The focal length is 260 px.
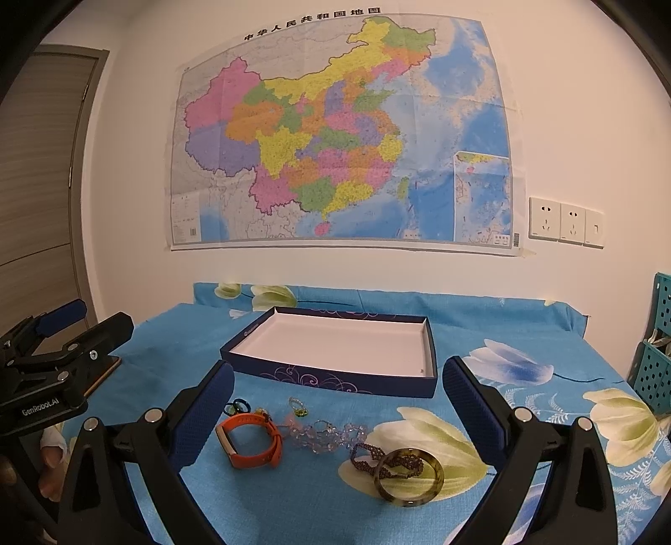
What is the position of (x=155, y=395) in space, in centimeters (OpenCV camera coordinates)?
(-24.5, 14.2, 26.1)

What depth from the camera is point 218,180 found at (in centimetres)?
57.6

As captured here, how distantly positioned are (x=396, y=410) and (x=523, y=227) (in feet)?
1.487

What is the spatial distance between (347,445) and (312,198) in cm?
47.0

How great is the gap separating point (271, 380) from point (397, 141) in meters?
0.487

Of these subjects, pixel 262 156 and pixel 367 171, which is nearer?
pixel 367 171

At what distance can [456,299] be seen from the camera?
0.496 metres

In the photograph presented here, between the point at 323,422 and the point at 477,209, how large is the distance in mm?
472

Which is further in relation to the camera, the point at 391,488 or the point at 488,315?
the point at 488,315

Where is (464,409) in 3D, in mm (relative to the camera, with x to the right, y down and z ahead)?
(49, 46, 83)

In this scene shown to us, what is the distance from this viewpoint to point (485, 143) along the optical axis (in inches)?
15.86

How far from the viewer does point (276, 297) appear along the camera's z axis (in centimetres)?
59.0

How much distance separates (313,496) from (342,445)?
0.066 metres

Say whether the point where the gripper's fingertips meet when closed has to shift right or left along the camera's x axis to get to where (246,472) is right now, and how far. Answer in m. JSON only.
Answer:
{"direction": "left", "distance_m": 0.084}

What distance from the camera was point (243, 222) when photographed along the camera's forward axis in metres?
0.589

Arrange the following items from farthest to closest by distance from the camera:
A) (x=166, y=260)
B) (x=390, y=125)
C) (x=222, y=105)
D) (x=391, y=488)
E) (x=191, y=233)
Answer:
(x=166, y=260), (x=191, y=233), (x=222, y=105), (x=390, y=125), (x=391, y=488)

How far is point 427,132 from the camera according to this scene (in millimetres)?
428

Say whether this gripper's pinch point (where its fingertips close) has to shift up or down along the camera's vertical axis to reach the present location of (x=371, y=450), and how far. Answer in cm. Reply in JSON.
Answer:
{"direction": "down", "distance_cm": 11.8}

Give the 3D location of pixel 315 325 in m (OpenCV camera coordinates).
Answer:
(-0.041, 0.067, 0.482)

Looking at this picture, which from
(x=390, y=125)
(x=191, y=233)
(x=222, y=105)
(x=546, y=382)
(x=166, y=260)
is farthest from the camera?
(x=166, y=260)

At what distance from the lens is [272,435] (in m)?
0.217

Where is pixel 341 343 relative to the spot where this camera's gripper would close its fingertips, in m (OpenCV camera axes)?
(0.006, 0.052, 0.290)

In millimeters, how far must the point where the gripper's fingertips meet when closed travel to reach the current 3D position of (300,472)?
145

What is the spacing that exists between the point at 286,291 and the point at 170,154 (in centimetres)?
58.7

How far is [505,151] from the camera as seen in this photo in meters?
0.395

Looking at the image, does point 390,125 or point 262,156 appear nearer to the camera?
point 390,125

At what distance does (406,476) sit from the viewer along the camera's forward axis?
0.176 meters
